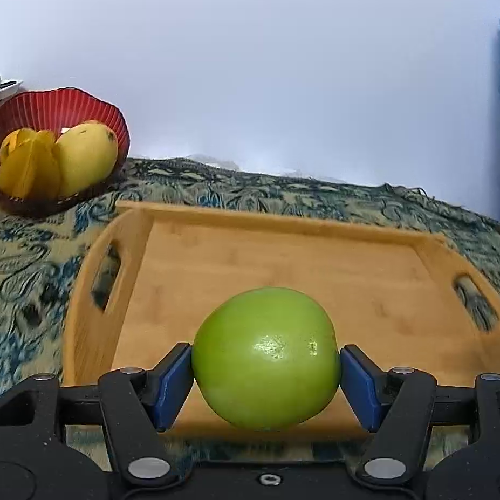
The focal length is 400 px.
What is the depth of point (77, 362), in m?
0.225
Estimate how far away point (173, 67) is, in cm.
61.2
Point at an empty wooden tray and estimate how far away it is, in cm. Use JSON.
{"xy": [272, 271], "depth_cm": 37.7}
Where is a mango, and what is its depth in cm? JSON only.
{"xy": [87, 150], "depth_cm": 41.6}
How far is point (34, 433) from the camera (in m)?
0.064
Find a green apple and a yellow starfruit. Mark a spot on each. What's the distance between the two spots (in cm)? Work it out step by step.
Green apple: at (266, 360), depth ≈ 12.9 cm
Yellow starfruit: at (26, 171), depth ≈ 37.1 cm
Gap across the image ≈ 28.9 cm
Depth gap = 37.1 - 12.9 = 24.2 cm
Distance = √(gap across the image² + depth gap²) = √(28.9² + 24.2²) = 37.7 cm
